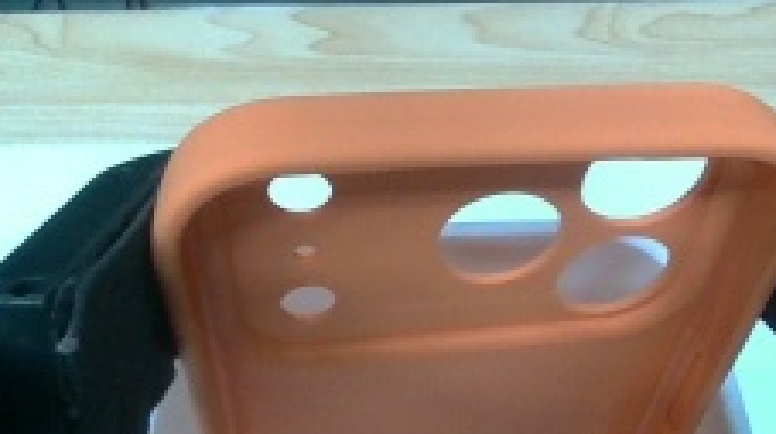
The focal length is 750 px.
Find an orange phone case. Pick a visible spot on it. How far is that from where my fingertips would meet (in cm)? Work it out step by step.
Where the fingertips would meet: at (460, 198), depth ~ 11.2 cm
Orange phone case: at (456, 370), depth ~ 9.6 cm
Forward = object depth - fingertip depth = 9.6 - 11.2 = -1.6 cm
Right of the fingertips ~ -0.2 cm
Down from the fingertips ~ 2.1 cm
Total distance = sqrt(forward**2 + right**2 + down**2) = sqrt((-1.6)**2 + (-0.2)**2 + 2.1**2) = 2.6 cm
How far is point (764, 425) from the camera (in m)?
0.215
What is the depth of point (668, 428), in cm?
10.7
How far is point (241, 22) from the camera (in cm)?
34.8
